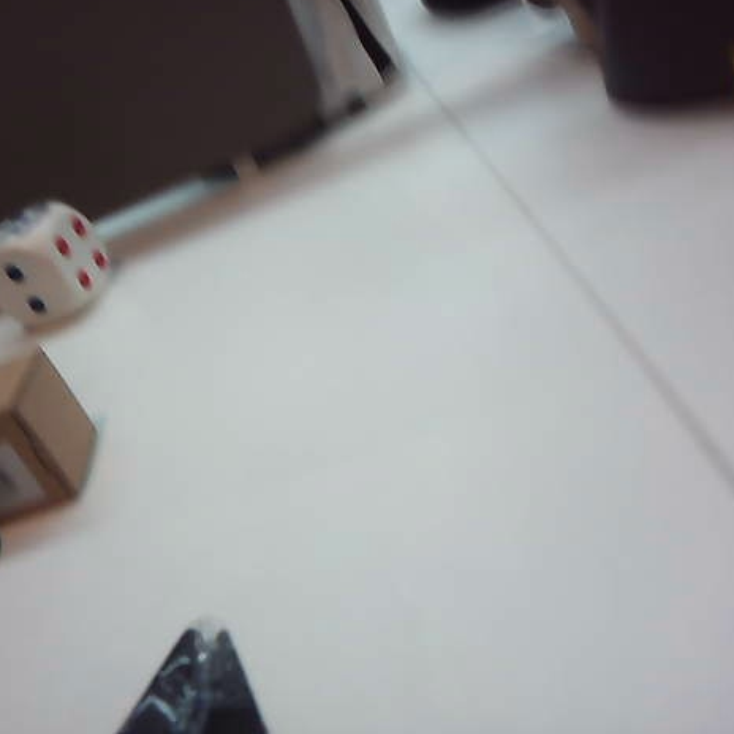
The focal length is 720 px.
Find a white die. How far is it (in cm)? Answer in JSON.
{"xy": [45, 263], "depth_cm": 60.3}
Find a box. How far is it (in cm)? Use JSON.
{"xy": [5, 453], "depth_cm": 38.6}
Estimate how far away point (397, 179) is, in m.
0.59
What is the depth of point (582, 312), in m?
0.35
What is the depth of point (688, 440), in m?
0.27
